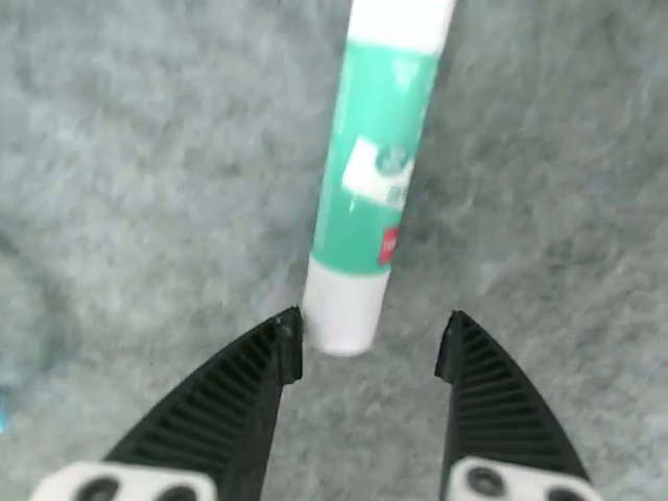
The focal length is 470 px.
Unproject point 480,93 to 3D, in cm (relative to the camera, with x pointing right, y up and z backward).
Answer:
(3.2, 3.7, -11.2)

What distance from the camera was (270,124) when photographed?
4.57 inches

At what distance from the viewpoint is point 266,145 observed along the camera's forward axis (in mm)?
118

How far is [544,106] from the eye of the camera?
4.44 inches

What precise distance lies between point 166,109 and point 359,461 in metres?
0.12

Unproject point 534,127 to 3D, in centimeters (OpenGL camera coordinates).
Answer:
(4.6, 3.0, -11.5)

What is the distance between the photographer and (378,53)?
0.09 m

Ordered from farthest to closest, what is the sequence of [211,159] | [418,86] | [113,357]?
[113,357], [211,159], [418,86]

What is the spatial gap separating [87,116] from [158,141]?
1.8 centimetres

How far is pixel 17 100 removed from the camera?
0.12m

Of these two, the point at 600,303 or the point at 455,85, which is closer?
the point at 455,85

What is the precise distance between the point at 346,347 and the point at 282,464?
0.196ft

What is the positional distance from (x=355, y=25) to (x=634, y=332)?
0.374 ft

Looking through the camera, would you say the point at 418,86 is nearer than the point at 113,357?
Yes

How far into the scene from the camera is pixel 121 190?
123mm

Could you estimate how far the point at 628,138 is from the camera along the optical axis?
115 millimetres

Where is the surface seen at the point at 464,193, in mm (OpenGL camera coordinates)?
(31, 15, -121)

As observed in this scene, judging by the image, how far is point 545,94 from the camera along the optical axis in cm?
11.2

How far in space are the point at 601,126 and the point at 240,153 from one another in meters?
0.09

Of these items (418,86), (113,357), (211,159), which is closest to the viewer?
(418,86)

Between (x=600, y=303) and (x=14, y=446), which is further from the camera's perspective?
(x=14, y=446)

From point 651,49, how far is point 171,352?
147mm

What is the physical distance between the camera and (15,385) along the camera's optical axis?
14.6 cm
